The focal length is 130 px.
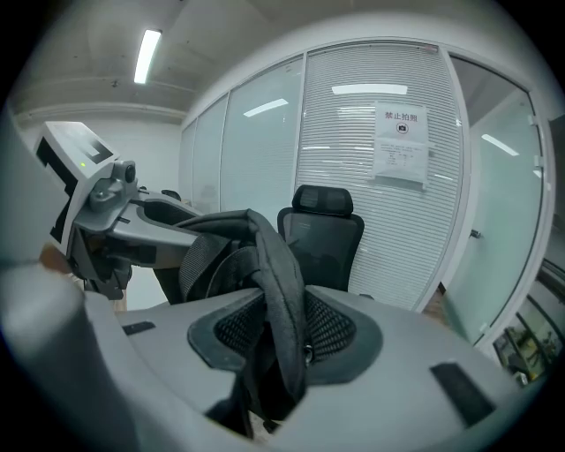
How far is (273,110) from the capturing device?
37.13 inches

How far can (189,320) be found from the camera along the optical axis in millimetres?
49

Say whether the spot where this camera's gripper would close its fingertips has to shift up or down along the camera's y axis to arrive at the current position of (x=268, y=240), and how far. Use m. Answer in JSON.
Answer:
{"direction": "up", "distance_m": 0.039}

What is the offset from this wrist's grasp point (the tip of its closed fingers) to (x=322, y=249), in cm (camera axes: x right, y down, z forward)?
(22.3, 9.4, 64.5)

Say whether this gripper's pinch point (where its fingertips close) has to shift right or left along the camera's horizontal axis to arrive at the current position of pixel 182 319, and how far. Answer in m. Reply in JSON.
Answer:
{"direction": "left", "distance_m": 0.046}

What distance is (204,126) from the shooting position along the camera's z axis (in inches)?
65.92

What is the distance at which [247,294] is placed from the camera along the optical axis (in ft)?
0.294

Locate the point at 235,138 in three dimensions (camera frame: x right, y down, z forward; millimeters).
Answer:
(-551, -946, 1264)

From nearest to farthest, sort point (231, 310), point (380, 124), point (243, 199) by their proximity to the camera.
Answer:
point (231, 310), point (380, 124), point (243, 199)

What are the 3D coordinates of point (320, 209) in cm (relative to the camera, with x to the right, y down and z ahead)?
(19.9, -8.4, 75.0)

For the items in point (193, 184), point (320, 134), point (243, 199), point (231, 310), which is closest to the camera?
point (231, 310)

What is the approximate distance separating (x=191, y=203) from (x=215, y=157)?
1275 millimetres

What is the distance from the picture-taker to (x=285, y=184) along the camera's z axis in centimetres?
99.6

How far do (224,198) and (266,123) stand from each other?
95.9 centimetres

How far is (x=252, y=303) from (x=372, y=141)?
0.893 m

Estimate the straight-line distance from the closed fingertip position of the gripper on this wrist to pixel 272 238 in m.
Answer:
0.041

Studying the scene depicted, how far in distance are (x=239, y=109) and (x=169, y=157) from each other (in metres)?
2.622

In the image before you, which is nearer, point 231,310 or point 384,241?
point 231,310

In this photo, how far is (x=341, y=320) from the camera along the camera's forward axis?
0.067 m

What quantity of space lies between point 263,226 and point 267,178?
1.060m

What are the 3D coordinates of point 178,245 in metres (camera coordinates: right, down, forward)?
(-0.100, 0.020, 0.105)

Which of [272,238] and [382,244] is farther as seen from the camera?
[382,244]

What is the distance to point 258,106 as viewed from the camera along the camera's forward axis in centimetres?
102.4

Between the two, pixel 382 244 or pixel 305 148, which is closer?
pixel 382 244

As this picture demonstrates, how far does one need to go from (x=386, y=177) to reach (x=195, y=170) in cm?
262.3

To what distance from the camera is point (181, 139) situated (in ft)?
8.034

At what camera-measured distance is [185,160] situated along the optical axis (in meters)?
2.272
